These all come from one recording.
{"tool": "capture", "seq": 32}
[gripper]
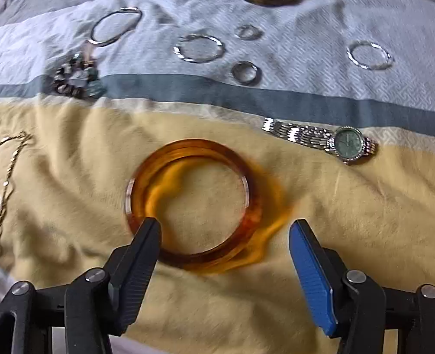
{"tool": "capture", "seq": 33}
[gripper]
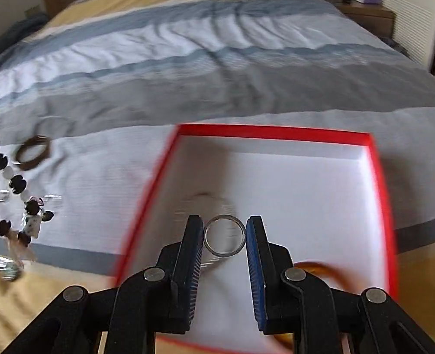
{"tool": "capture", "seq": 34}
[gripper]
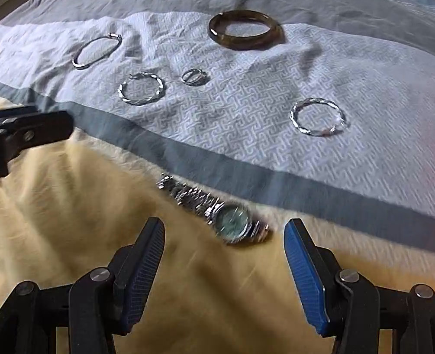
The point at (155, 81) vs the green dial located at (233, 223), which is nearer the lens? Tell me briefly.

Closer: the green dial located at (233, 223)

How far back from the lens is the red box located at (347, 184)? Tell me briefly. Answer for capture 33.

Depth: 0.243 metres.

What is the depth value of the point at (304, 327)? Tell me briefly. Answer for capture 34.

About 0.109 metres from the camera.

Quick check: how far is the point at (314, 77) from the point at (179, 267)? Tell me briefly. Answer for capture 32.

0.157 metres

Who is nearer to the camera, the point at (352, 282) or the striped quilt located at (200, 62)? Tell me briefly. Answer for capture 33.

Should be the point at (352, 282).

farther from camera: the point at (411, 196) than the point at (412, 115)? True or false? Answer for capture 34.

false

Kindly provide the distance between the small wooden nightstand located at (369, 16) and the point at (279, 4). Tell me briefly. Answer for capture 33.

Straight line: 0.771 metres.

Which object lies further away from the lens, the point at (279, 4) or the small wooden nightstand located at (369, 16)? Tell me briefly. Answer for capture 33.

The small wooden nightstand located at (369, 16), by depth.

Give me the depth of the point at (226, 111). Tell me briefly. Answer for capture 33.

It's 0.347 metres away.

